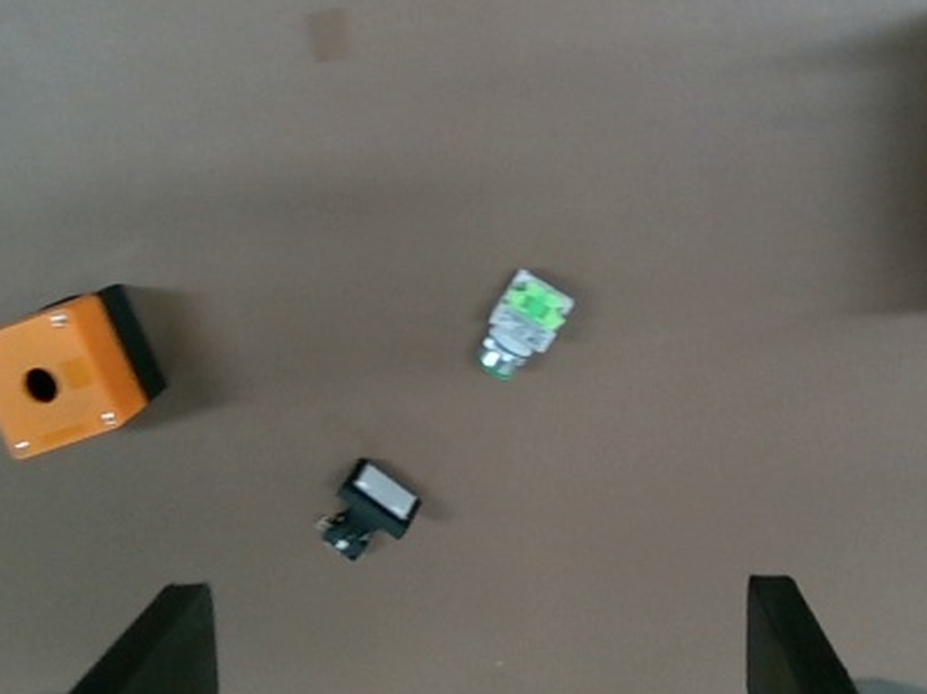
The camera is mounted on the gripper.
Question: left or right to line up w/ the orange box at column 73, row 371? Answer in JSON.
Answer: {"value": "left"}

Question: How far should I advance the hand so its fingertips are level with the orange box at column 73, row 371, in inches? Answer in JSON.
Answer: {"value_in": 13.9}

